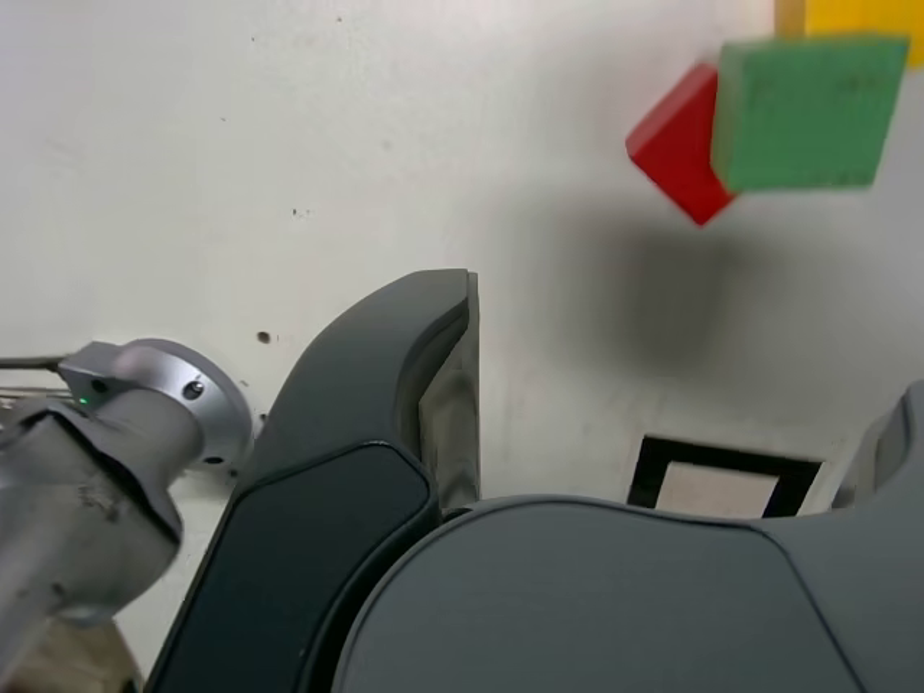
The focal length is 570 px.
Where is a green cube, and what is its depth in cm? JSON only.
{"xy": [806, 107], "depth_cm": 16.9}
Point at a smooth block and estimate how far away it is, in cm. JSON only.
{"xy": [669, 145], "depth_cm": 21.0}
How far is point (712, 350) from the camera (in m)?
0.291
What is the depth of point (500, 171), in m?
0.265
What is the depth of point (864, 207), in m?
0.240
